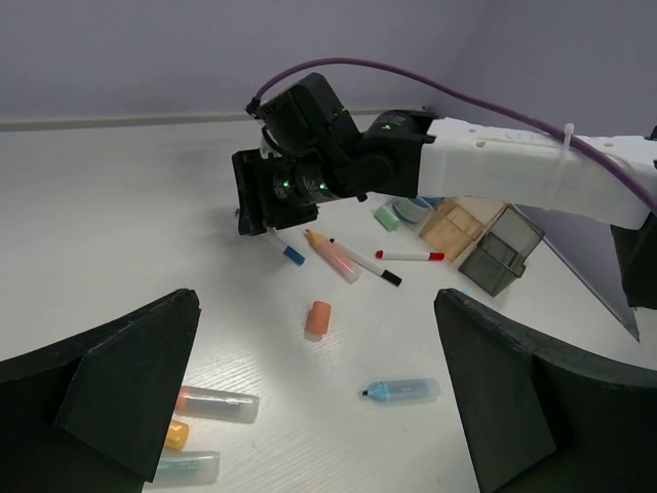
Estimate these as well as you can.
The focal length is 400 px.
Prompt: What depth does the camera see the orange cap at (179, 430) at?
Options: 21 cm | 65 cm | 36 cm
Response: 36 cm

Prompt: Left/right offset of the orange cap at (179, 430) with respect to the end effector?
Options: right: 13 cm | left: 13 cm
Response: left: 13 cm

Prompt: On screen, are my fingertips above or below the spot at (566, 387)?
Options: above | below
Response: above

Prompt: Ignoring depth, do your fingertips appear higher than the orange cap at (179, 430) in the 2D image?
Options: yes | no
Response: yes

